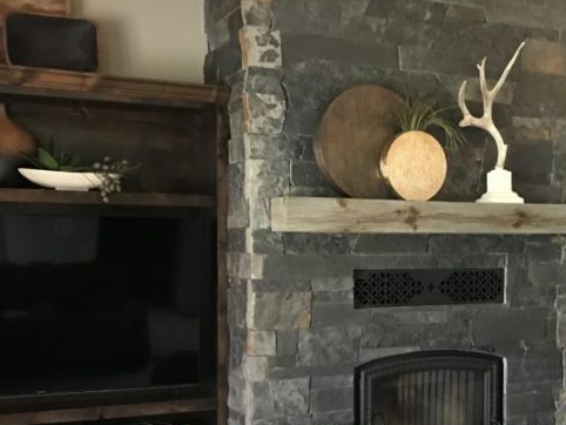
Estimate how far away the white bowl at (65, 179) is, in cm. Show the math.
Endpoints: (19, 173), (103, 178)
Physical size ≈ 32.2 cm
Size in the image = √((103 − 19)² + (178 − 173)²) = 84 px
Focal length ≈ 890 px
Distance from the camera = focal length × physical size ÷ size in the image = 890 × 32.2 ÷ 84 = 341.2 cm
